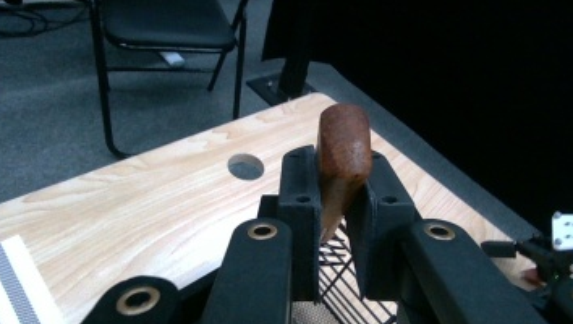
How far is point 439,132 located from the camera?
1.422 metres

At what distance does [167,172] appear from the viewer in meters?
0.439

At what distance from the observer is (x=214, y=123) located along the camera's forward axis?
1.425 meters

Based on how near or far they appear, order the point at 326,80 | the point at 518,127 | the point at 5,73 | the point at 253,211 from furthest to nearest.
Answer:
the point at 326,80, the point at 5,73, the point at 518,127, the point at 253,211

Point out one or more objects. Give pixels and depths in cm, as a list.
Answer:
- rounded brown handle (343, 153): 8.2 cm

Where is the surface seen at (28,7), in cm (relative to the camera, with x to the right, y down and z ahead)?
(-121.8, -73.1, 169.5)

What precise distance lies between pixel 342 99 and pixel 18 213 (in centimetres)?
146.6

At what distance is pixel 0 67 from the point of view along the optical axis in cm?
137.0

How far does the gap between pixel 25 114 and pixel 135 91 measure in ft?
1.242

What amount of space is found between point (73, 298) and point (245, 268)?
1.071ft

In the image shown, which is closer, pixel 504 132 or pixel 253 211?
pixel 253 211

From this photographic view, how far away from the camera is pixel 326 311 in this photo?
358 mm

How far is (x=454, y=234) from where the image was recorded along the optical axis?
7.1 cm

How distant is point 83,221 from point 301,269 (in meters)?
0.359

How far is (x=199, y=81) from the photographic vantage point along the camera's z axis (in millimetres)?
1603

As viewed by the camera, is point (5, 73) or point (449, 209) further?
point (5, 73)

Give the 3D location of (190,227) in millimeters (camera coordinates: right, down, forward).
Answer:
(-106, 73, 392)

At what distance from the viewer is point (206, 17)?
1138 mm
